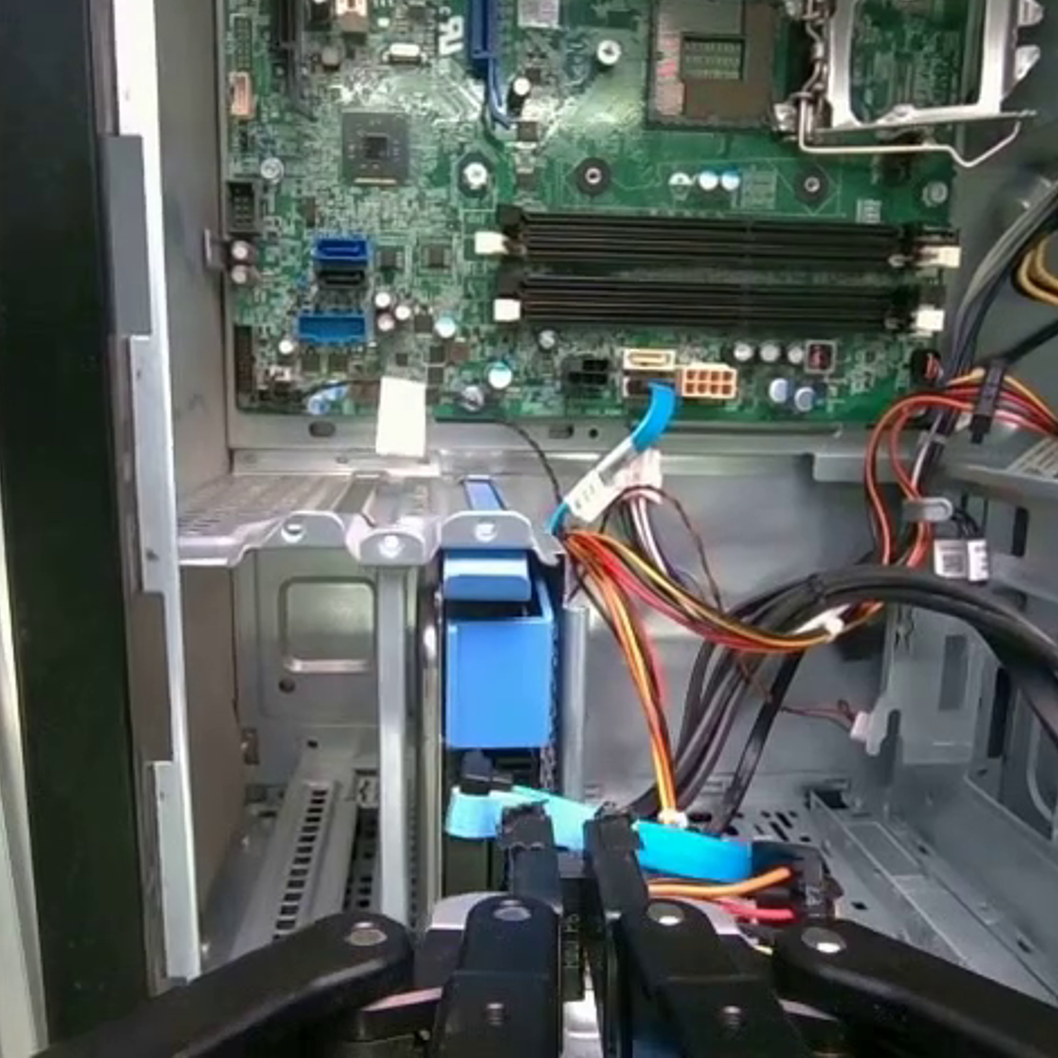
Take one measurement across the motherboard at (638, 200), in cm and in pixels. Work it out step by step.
Real span ~ 24.8 cm
Edges: (226, 200), (948, 200)
Span in pixels = 948 - 226 = 722 px
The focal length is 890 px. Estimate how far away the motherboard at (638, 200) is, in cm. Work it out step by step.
Distance from the camera = focal length * real span / span in pixels = 890 * 24.8 / 722 = 30.6 cm
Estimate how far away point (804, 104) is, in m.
0.300
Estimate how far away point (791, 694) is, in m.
0.356
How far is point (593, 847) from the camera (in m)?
0.145
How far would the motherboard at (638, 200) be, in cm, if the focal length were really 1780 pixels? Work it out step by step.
Distance from the camera = focal length * real span / span in pixels = 1780 * 24.8 / 722 = 61.1 cm
